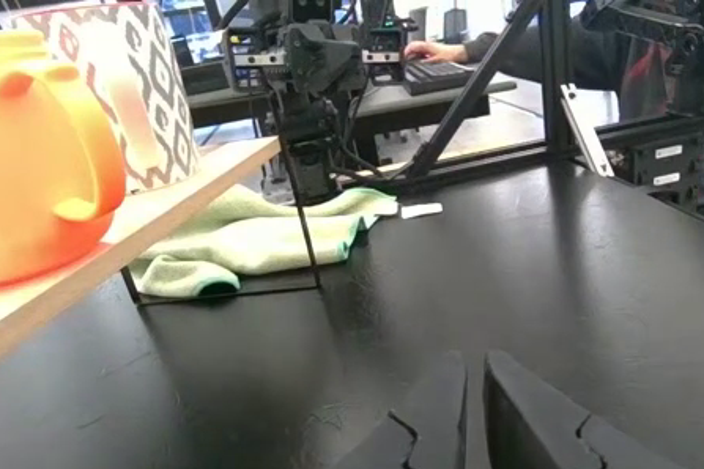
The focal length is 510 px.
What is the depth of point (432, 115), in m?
1.127
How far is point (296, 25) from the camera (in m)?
0.490
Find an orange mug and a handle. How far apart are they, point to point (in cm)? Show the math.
Orange mug: at (22, 175), depth ~ 19.3 cm
Handle: at (54, 73), depth ~ 18.1 cm
Difference in the image plane ~ 4.0 cm
Depth difference = 19.3 - 18.1 = 1.2 cm
Straight-line distance = sqrt(difference in the image plane**2 + depth difference**2) = sqrt(4.0**2 + 1.2**2) = 4.2 cm
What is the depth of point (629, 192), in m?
0.595
